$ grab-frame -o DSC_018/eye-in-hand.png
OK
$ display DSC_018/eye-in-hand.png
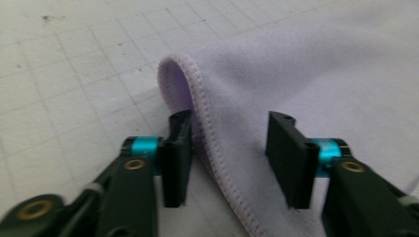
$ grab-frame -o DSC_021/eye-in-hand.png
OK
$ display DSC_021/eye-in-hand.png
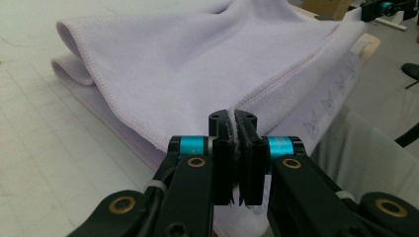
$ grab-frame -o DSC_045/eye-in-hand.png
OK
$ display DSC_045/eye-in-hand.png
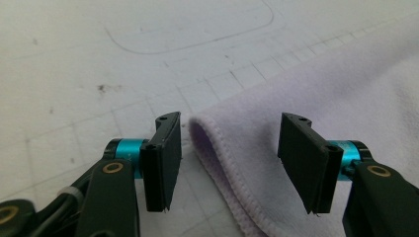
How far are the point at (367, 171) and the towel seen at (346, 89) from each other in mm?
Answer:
89
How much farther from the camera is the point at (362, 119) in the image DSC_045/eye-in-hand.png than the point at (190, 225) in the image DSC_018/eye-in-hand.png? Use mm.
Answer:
39
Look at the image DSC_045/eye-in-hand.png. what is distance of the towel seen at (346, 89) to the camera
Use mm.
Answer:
135
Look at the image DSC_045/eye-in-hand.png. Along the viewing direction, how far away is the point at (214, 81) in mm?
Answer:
141
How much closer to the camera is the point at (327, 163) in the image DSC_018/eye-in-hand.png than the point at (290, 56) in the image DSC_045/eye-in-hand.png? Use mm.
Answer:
93
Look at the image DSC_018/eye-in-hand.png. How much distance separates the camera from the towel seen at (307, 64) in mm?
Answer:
144
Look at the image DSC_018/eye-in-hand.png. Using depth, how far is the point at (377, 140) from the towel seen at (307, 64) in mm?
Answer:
63
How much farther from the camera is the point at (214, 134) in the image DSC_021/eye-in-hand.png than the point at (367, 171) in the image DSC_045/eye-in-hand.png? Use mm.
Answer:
36
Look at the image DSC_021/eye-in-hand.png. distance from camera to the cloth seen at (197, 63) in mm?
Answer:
241
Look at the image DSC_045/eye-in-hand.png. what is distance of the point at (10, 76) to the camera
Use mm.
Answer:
118
